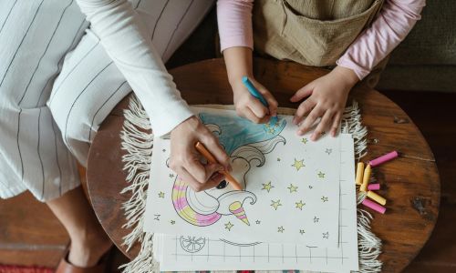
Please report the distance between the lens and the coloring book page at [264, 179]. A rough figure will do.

Roughly 1.04 m.

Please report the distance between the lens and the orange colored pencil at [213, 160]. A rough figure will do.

Roughly 1.02 m.

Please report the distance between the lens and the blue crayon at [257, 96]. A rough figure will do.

Roughly 1.06 m.

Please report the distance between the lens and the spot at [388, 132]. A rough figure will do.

Roughly 1.09 m.

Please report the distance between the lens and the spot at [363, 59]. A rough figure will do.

Roughly 1.13 m.

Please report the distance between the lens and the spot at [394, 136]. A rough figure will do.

Roughly 1.08 m.

